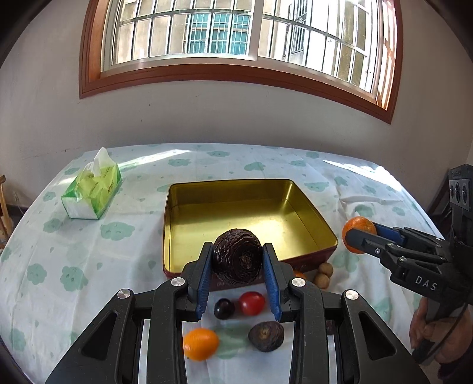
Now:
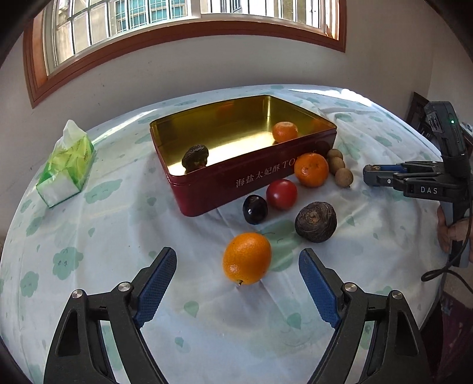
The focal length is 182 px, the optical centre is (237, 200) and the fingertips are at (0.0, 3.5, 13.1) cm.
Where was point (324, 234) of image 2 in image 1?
[266, 348]
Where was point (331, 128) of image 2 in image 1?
[331, 246]
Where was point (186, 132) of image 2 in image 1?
[202, 200]
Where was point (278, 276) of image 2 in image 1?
[219, 361]
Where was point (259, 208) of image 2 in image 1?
[226, 310]
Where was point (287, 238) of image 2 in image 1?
[240, 338]
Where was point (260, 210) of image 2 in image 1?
[227, 311]
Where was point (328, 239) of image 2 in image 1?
[270, 352]
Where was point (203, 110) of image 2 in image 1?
[224, 184]
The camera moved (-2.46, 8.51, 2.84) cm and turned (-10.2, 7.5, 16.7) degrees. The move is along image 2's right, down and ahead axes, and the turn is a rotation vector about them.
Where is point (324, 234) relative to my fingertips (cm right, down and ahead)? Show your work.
Match in image 1: (266, 348)
Lens distortion: too large to triangulate
Depth by eye ≈ 13.9 cm
Right of the camera ≈ 7.3 cm
Down from the camera ≈ 2.9 cm
Offset = (right, down, depth) - fingertips = (7.3, 2.9, 13.9) - (0.0, 3.5, 13.1) = (7.3, -0.6, 0.8) cm
Would the fingertips close on that exact spot? no
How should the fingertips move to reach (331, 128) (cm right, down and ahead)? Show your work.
Match in image 1: (331, 246)
Lens distortion: too large to triangulate
Depth by eye ≈ 22.9 cm
Right of the camera ≈ 13.9 cm
Down from the camera ≈ -10.6 cm
Offset = (right, down, depth) - fingertips = (13.9, -10.6, 22.9) - (0.0, 3.5, 13.1) = (13.9, -14.1, 9.8) cm
Would the fingertips close on that exact spot? no
